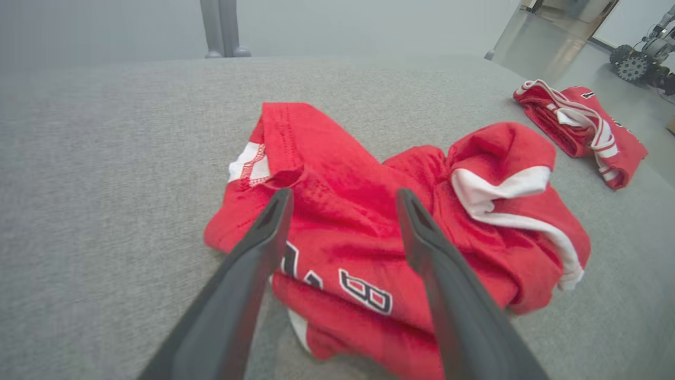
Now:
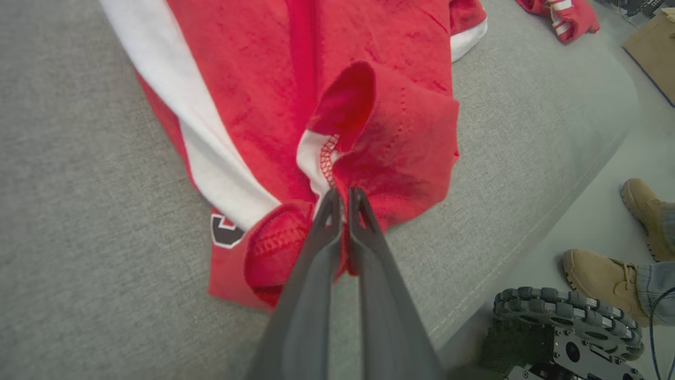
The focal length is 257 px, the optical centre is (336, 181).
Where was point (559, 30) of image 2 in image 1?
[607, 176]
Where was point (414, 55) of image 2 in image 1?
hidden
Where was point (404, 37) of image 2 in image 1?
hidden
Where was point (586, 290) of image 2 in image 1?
out of view
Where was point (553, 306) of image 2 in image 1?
out of view
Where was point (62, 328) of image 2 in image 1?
out of view
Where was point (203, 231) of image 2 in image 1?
out of view
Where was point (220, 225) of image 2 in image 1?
out of view
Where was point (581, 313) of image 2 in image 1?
out of view
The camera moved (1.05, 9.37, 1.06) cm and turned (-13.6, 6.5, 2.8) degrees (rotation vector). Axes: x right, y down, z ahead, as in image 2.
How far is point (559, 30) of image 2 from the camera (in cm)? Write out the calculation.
Same point in image 1: (607, 176)
Lens distortion: too large to triangulate
Depth by eye ~ 29.6 cm
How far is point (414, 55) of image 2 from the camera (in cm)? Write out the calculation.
Same point in image 1: hidden, so can't triangulate
Depth by eye ~ 14.1 cm
